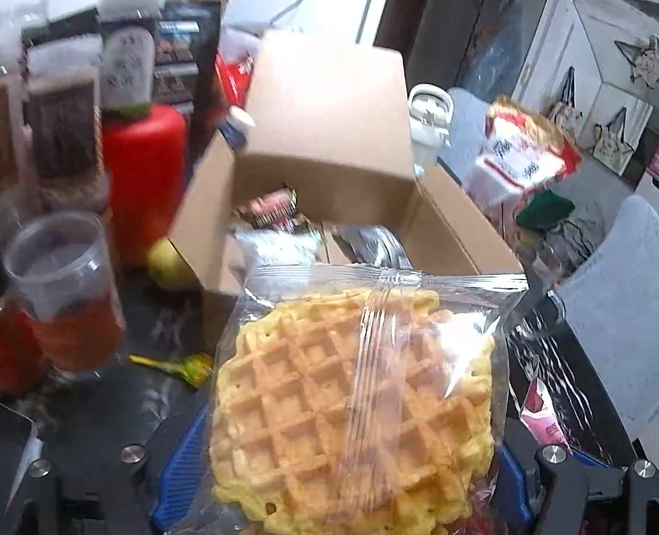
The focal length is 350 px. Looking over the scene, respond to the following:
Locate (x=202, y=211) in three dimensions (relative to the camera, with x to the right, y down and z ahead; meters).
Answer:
(-0.099, -0.044, 0.258)

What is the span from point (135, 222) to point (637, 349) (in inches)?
34.34

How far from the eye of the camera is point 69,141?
18.5 centimetres

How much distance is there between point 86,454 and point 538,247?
7.559 ft

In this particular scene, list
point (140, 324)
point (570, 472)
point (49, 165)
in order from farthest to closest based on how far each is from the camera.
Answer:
point (140, 324), point (49, 165), point (570, 472)

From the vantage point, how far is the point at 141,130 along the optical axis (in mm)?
253

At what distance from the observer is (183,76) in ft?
1.115

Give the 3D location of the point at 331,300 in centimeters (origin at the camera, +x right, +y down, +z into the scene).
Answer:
(0.1, 0.9, 9.8)

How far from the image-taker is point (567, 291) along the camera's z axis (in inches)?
27.19

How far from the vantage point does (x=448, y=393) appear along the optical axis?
0.078 meters

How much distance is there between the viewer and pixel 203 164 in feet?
0.955

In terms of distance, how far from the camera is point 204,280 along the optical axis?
220mm

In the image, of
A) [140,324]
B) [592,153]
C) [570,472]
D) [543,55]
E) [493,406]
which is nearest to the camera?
[570,472]

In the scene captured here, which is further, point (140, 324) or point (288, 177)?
point (288, 177)

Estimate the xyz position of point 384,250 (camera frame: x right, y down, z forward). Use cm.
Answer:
(5.8, -1.9, 36.8)

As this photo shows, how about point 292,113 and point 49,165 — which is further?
point 292,113

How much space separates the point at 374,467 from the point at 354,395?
1.8 cm

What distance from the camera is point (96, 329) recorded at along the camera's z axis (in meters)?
0.210

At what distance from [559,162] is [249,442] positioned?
0.507 m

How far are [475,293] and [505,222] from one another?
0.417 m

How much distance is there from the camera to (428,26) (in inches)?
117.45

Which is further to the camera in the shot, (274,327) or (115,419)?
(115,419)

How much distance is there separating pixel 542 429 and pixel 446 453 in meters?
0.106
